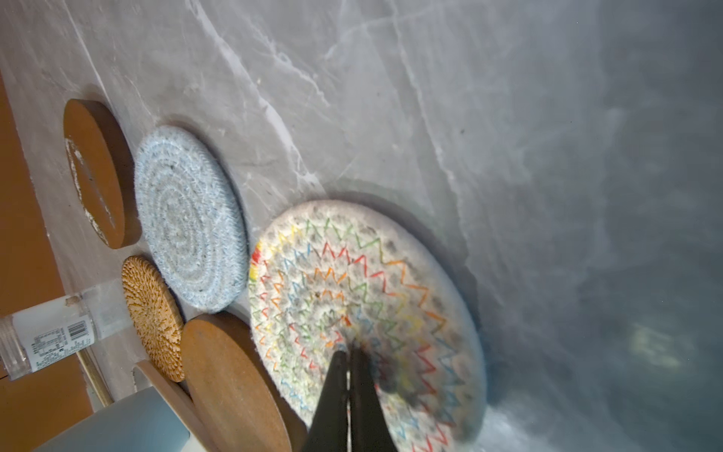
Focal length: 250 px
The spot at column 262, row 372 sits 0.130 m from the camera.
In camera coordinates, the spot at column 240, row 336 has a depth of 0.138 m.
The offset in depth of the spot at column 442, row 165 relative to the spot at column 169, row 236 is -0.088 m.
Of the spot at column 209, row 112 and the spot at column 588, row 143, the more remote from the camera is the spot at column 209, row 112.
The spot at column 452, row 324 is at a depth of 0.072 m.
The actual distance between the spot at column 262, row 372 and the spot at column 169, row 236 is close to 0.098 m.
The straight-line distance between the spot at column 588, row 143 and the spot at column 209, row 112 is 0.140 m.
